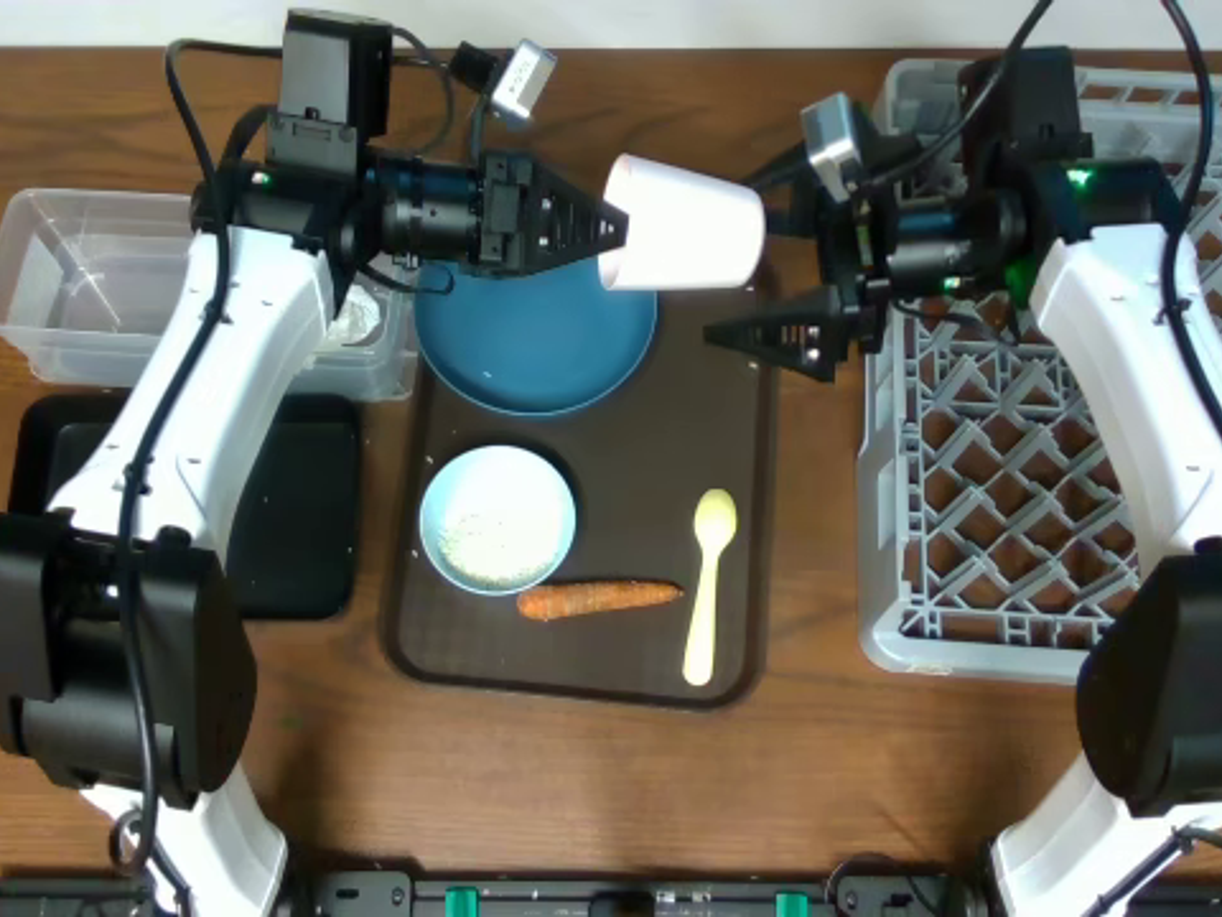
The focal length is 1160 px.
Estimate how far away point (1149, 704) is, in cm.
46.4
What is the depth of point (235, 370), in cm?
51.3
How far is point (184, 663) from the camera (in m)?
0.453
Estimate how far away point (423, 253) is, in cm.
67.6
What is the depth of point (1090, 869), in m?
0.583
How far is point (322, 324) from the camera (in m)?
0.584
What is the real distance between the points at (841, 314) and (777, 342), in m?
0.056
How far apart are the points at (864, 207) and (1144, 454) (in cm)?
23.0
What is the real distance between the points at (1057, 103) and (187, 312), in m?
0.463
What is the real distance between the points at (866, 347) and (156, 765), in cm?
43.7
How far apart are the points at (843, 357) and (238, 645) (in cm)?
36.1
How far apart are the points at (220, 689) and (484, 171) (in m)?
0.311
